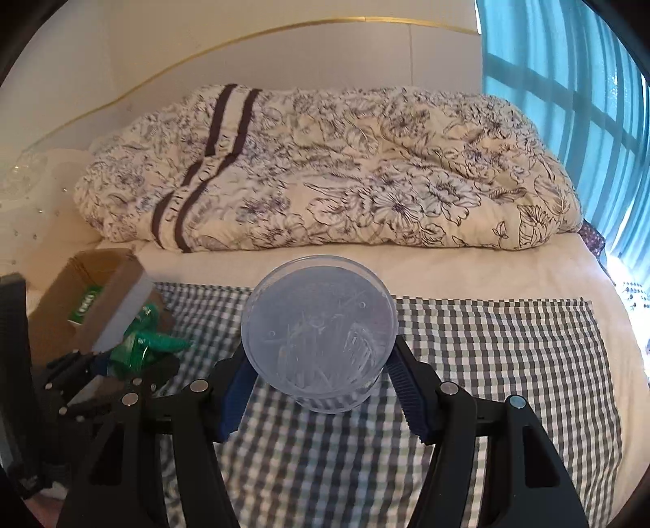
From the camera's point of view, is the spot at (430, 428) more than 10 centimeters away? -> No.
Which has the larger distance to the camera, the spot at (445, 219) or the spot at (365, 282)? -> The spot at (445, 219).
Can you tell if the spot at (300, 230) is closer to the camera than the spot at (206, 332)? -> No.
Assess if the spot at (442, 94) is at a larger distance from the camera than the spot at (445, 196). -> Yes.
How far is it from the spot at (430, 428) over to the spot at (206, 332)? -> 35.2 centimeters.
